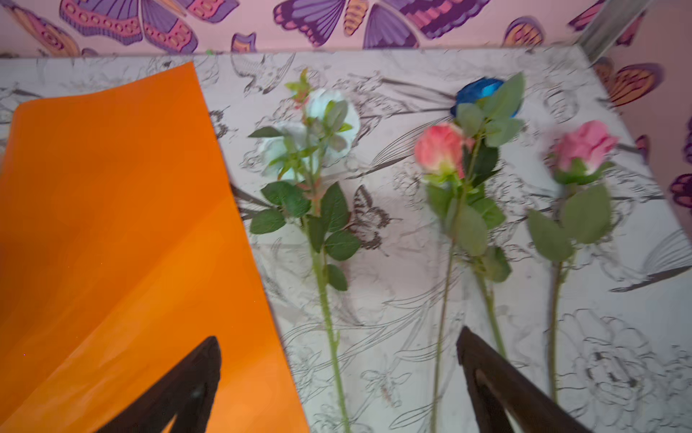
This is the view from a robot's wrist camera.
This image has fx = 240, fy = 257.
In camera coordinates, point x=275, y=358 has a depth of 0.236 m.
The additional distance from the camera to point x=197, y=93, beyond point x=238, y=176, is 0.064 m.
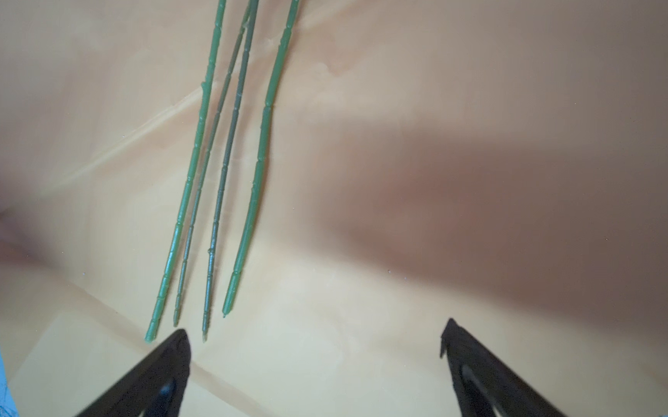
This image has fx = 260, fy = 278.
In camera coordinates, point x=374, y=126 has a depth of 0.168 m.
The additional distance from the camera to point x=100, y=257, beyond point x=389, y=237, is 0.033 m.
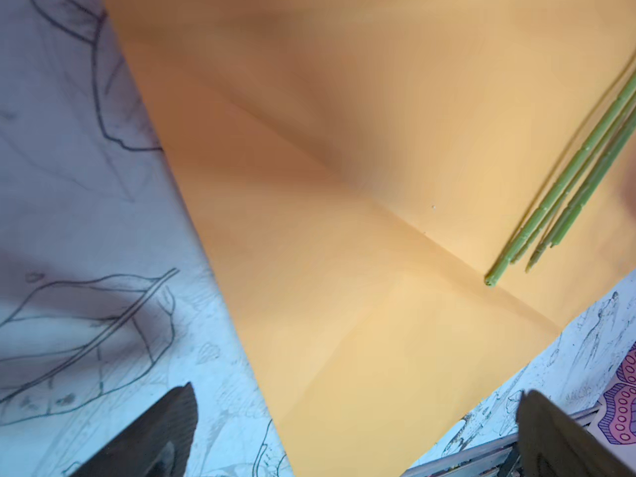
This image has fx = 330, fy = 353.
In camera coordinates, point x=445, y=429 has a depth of 0.256 m.
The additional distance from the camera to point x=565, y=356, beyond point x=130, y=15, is 0.282 m.
